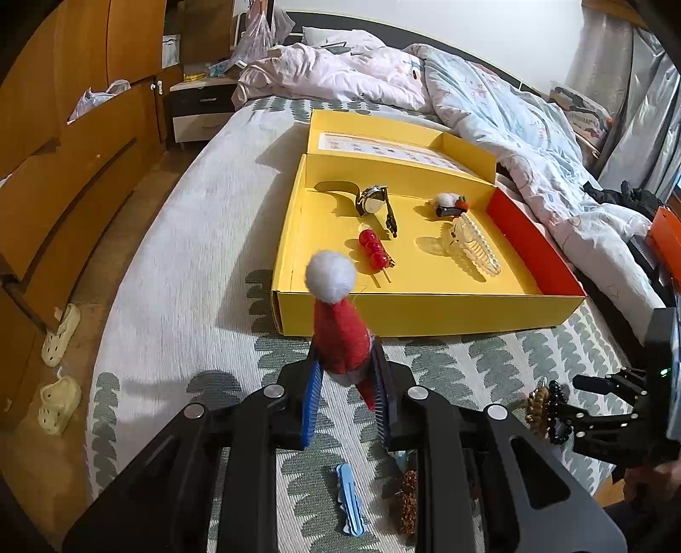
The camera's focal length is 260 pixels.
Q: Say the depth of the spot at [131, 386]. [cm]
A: It's 15.6 centimetres away.
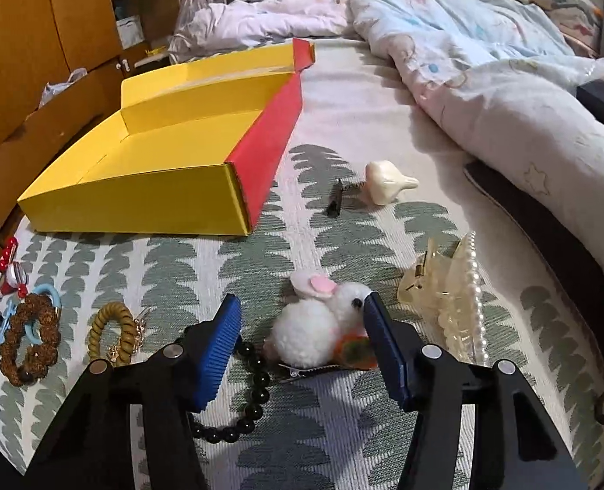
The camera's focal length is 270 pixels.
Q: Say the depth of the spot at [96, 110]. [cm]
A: It's 88.3 centimetres away.
